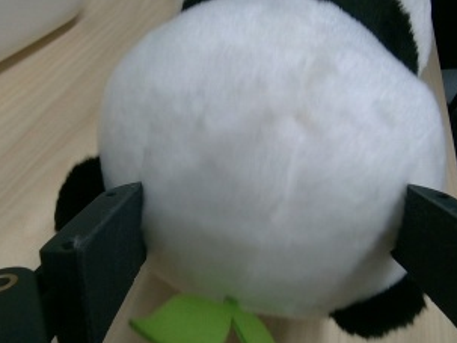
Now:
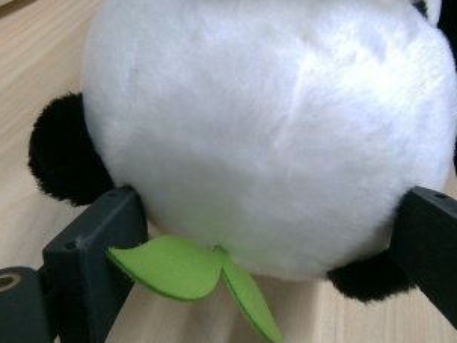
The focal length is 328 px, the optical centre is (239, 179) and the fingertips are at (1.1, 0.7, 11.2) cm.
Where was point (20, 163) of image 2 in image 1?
[51, 190]
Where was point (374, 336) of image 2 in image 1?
out of view
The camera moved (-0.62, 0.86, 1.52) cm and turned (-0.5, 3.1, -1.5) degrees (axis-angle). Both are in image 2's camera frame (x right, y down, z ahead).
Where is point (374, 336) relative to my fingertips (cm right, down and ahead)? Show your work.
Same point in image 1: out of view, so can't triangulate
Depth ≈ 15.4 cm
Right of the camera = (x - centre x) * depth / focal length = (374 - 239) * 15.4 / 328 = 6.3 cm
Down from the camera = (y - centre y) * depth / focal length = (336 - 179) * 15.4 / 328 = 7.4 cm
Offset = (right, down, depth) - fingertips = (6.3, 7.4, 15.4) - (1.1, 0.7, 11.2) = (5.2, 6.7, 4.2) cm
Between the fingers? no
